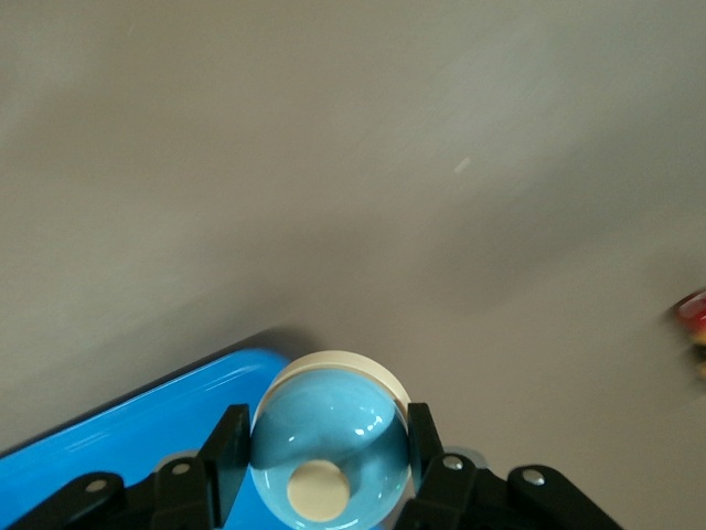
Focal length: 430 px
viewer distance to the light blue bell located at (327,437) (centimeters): 13.3
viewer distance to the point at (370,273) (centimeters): 31.9
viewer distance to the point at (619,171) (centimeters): 30.5
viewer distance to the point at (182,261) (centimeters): 31.9
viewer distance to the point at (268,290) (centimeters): 32.2
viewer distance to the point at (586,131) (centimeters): 30.0
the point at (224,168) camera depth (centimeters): 30.7
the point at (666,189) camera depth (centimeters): 30.6
